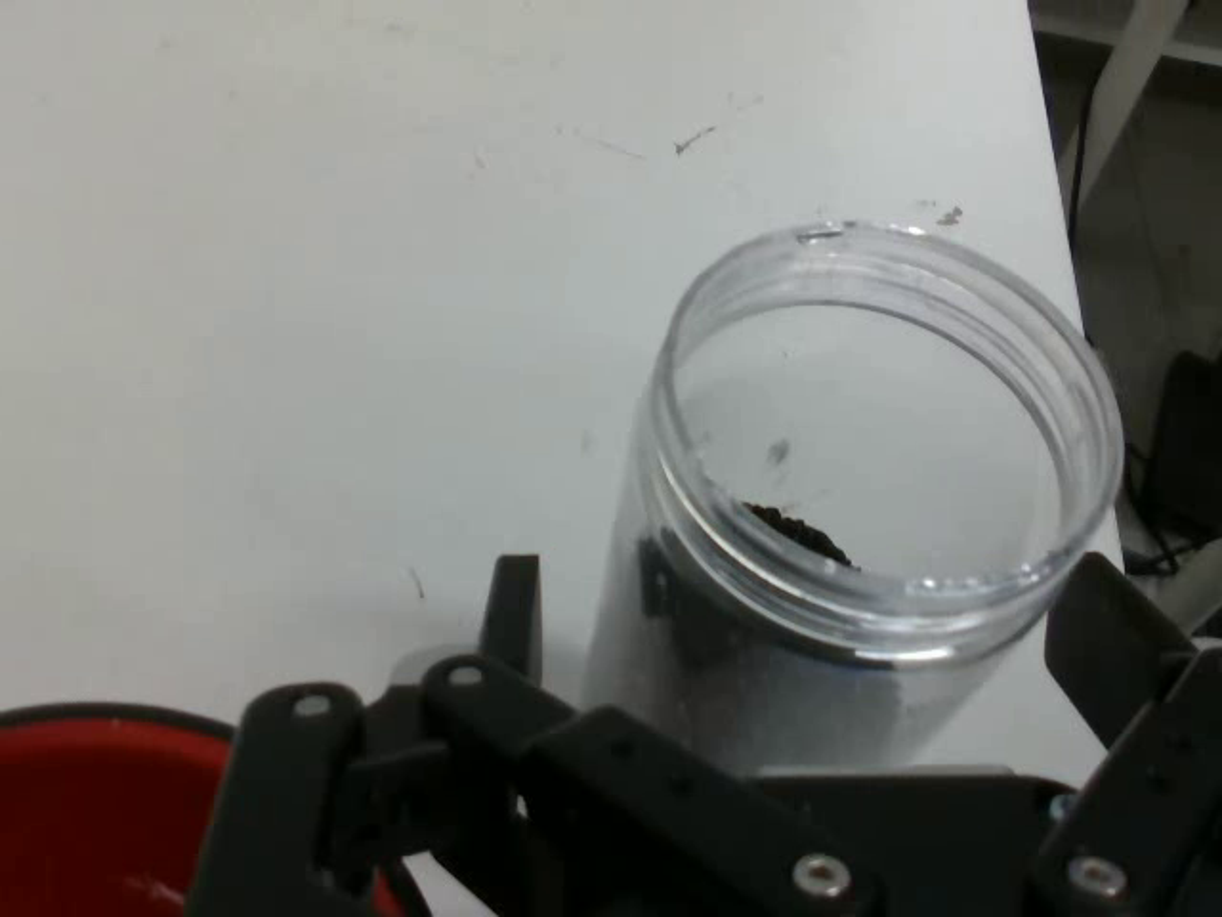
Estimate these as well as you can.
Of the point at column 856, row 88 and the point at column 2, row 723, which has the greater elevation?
the point at column 2, row 723
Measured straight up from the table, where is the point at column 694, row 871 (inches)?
7.5 in
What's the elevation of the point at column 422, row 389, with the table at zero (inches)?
0.0 in
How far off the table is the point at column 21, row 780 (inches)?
2.0 in
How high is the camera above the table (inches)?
11.5 in
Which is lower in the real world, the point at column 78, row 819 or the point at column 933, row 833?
the point at column 78, row 819
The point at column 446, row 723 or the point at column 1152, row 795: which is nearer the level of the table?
the point at column 446, row 723
